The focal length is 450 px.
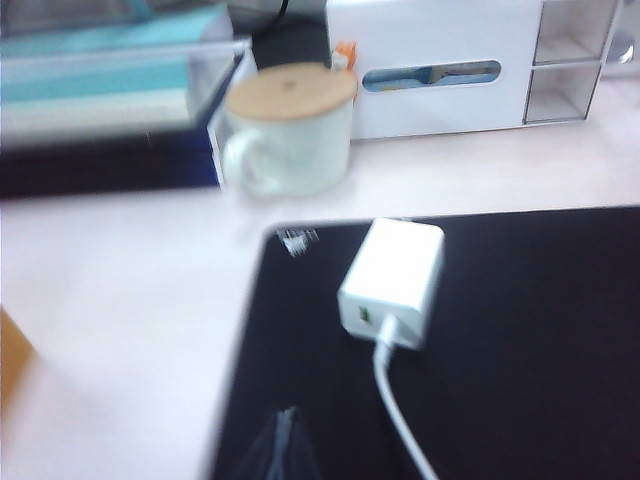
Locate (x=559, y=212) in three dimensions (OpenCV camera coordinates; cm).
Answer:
(16.2, -1.8, 31.7)

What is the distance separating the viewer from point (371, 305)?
0.236m

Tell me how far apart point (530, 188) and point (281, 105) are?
0.198 metres

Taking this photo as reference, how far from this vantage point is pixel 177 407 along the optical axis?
0.236 m

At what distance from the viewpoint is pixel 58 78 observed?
400 millimetres

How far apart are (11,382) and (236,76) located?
333 mm

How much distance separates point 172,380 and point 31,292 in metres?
0.153

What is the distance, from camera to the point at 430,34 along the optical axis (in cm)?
36.9

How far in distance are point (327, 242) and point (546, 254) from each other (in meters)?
0.142

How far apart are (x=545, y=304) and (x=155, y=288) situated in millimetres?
246

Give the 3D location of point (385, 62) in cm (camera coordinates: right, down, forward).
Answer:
(5.0, -14.8, 38.3)

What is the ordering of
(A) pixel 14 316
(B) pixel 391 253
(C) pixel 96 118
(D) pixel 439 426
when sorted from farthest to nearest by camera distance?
(C) pixel 96 118 > (A) pixel 14 316 > (B) pixel 391 253 > (D) pixel 439 426

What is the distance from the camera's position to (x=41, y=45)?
1.626 feet

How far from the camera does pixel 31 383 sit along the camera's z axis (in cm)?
26.2

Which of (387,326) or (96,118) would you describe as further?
(96,118)

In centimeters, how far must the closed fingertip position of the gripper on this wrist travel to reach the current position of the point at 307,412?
13.4

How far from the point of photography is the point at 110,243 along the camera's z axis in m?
0.362

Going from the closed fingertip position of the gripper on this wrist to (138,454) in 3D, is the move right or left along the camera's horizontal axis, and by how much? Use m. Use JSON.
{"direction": "left", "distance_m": 0.081}

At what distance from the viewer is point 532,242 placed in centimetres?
29.6

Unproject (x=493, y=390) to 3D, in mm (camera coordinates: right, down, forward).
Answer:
(80, 72, 217)

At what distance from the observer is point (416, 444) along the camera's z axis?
19.8 cm

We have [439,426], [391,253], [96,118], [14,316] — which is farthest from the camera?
[96,118]

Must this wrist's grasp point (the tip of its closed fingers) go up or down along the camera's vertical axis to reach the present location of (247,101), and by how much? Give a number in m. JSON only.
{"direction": "up", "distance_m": 0.140}

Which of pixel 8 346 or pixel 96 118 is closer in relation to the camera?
pixel 8 346

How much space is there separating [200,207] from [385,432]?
0.251 metres

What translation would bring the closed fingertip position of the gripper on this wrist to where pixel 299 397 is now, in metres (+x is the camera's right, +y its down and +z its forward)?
(-0.004, 0.043, 0.133)

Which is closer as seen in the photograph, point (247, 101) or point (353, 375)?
point (353, 375)
